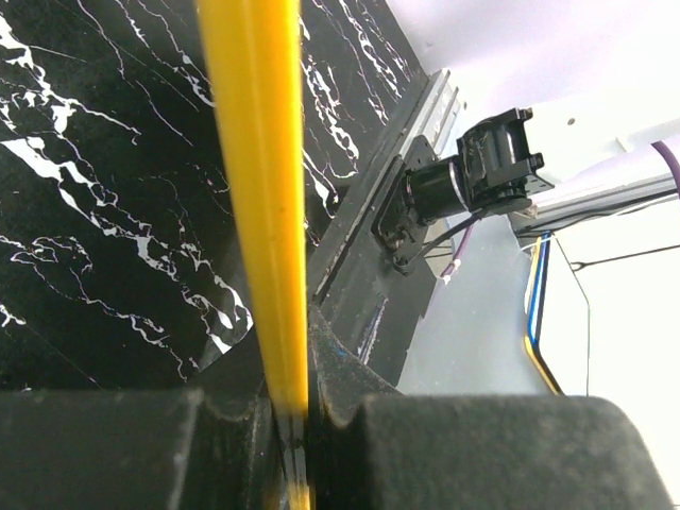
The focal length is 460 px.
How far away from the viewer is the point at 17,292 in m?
0.207

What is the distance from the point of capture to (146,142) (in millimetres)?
282

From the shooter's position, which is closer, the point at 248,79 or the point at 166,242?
the point at 248,79

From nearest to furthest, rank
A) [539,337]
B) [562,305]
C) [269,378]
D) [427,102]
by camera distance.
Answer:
[269,378], [427,102], [539,337], [562,305]

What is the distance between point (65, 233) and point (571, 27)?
26.43 inches

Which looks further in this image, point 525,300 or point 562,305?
point 562,305

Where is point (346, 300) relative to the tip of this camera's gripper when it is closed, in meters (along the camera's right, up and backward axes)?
(0.021, -0.021, -0.263)

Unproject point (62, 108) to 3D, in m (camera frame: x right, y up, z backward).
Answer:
(-0.156, 0.082, -0.244)

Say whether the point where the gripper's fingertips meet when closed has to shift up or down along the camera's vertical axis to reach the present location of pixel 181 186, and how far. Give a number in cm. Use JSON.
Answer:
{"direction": "up", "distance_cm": 6.4}

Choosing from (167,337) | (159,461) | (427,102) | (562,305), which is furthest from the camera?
(562,305)

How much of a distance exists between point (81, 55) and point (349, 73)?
302mm

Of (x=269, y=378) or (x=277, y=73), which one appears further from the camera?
(x=269, y=378)

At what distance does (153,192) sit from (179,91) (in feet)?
0.269

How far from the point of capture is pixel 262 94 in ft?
0.133

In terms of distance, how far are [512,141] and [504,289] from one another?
0.330 meters

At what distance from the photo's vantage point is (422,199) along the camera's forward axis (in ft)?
1.673

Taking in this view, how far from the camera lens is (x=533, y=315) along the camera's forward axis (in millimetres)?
756

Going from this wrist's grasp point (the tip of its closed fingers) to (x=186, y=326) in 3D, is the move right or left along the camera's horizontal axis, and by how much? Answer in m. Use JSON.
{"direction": "left", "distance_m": 0.079}

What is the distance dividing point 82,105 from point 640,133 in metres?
0.411

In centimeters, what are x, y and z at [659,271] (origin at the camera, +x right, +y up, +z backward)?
(193.7, -10.1, -295.3)

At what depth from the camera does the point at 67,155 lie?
0.240 meters

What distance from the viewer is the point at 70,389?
8.52 inches

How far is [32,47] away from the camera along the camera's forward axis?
0.780 feet

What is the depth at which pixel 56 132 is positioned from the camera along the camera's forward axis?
0.239 meters

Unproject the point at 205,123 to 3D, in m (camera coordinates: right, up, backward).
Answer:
(-0.098, 0.095, -0.325)

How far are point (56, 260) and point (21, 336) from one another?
0.041 metres

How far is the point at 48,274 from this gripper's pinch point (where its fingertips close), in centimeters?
15.1
